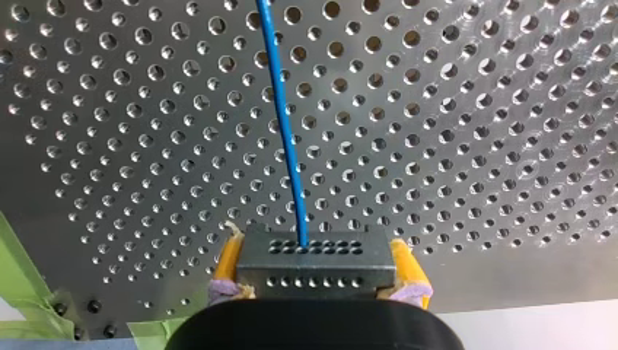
the point at (25, 153) z distance from camera - 10.8 inches.
dist the point at (298, 66) to the point at (433, 21) - 2.9 inches.
the point at (163, 219) depth from viewpoint - 11.9 inches.
camera depth of the point at (305, 127) - 10.3 inches.
real distance the point at (305, 127) to the point at (163, 219) - 4.7 inches.
front-most of the point at (156, 148), the point at (433, 21) - The point at (433, 21).
